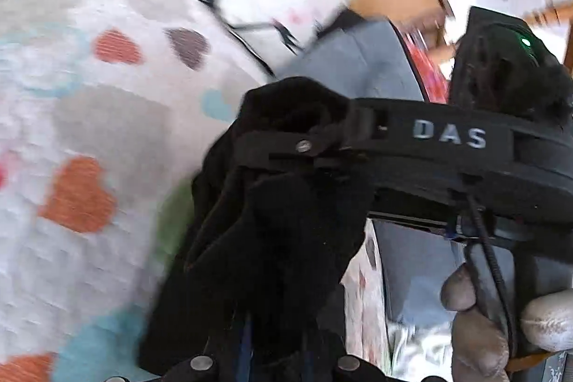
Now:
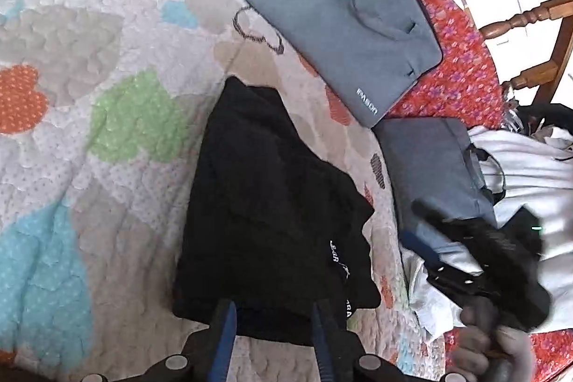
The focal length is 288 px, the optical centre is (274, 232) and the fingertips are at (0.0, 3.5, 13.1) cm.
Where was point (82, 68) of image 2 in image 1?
[140, 167]
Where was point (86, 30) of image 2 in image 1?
[139, 120]
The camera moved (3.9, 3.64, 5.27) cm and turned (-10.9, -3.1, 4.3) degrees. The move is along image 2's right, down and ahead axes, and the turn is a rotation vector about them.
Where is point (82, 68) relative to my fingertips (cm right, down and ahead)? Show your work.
In image 1: (140, 167)
Lens distortion: too large to triangulate
Depth ≈ 15.2 cm
Right of the camera ≈ -14.1 cm
Down from the camera ≈ -12.0 cm
From the fingertips = (right, down, depth) - fingertips = (-14.1, -12.0, 15.2) - (0.0, 3.5, 13.1) = (-14.1, -15.5, 2.1) cm
Between the fingers? no
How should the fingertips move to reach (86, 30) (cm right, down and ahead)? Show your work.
In image 1: (139, 120)
Lens distortion: too large to triangulate
Depth ≈ 15.6 cm
Right of the camera ≈ -15.7 cm
Down from the camera ≈ -16.8 cm
From the fingertips = (right, down, depth) - fingertips = (-15.7, -16.8, 15.6) - (0.0, 3.5, 13.1) = (-15.7, -20.3, 2.5) cm
Between the fingers? no
